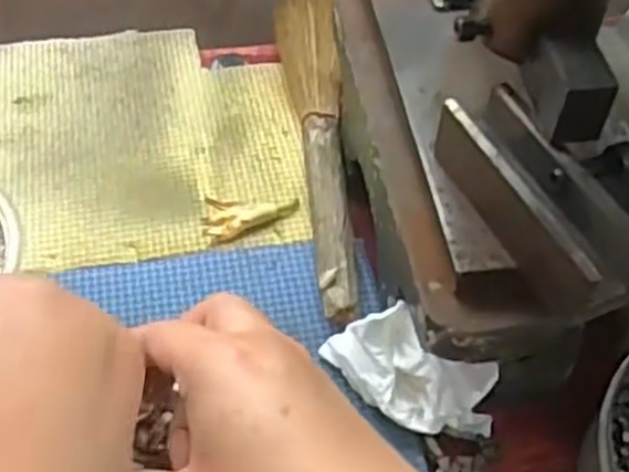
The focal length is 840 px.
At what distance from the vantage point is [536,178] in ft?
1.009

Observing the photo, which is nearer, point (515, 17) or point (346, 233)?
point (515, 17)

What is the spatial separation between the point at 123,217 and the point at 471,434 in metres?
0.193

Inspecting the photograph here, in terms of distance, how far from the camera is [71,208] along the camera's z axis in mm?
413

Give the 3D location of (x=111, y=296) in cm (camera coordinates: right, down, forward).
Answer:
(-9.3, 2.8, 38.0)

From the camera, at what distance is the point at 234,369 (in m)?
0.264

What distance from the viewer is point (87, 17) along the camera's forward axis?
654mm

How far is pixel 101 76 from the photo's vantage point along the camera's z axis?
0.476 meters

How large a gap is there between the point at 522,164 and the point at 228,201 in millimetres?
159

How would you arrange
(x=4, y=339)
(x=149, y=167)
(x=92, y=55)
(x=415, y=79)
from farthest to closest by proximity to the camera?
1. (x=92, y=55)
2. (x=149, y=167)
3. (x=415, y=79)
4. (x=4, y=339)

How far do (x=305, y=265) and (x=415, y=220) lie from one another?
0.269ft

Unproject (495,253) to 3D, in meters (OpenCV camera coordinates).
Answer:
(0.065, 0.006, 0.303)

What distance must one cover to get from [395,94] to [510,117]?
0.213 feet

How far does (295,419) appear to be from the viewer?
25.3 cm

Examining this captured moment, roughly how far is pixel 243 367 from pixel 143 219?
0.163 meters

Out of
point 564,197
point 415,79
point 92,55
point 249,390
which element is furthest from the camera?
point 92,55

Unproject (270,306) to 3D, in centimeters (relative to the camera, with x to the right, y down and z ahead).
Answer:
(-2.0, 3.2, 38.1)

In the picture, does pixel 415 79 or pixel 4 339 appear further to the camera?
pixel 415 79

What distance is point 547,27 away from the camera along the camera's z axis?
0.297 m

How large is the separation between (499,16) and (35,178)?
0.246m

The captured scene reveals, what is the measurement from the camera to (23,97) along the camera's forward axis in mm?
464

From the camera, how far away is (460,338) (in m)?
0.299

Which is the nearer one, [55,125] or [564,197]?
[564,197]
